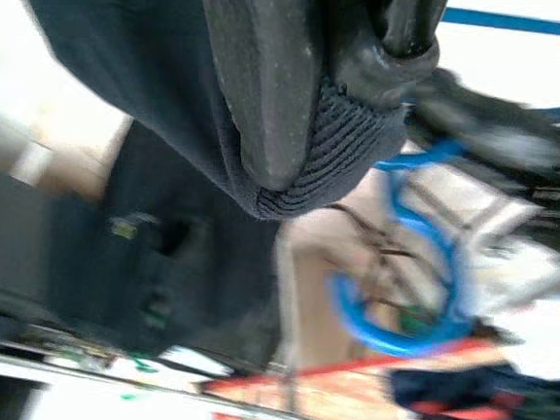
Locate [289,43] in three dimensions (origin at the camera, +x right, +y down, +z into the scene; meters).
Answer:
(0.002, -0.030, 0.070)

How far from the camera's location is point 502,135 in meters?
0.196

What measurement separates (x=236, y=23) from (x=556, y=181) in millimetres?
201

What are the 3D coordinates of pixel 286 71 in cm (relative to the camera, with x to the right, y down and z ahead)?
(0.1, -2.6, 7.4)

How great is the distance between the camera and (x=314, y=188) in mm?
85

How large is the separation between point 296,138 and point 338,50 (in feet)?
0.059

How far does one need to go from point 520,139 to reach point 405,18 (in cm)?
16.4

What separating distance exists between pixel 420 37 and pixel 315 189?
35mm

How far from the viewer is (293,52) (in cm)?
7.1

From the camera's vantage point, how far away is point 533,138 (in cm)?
19.3

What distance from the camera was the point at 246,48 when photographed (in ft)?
0.250

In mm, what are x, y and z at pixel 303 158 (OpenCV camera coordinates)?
(5, -10, 75)

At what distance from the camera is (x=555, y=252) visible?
0.199 metres

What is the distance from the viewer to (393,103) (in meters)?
0.074

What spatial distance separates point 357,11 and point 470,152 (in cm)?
16.9

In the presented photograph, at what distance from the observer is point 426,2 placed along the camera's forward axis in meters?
0.064

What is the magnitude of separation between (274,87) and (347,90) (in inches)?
0.56

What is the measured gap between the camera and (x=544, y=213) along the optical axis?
207 millimetres
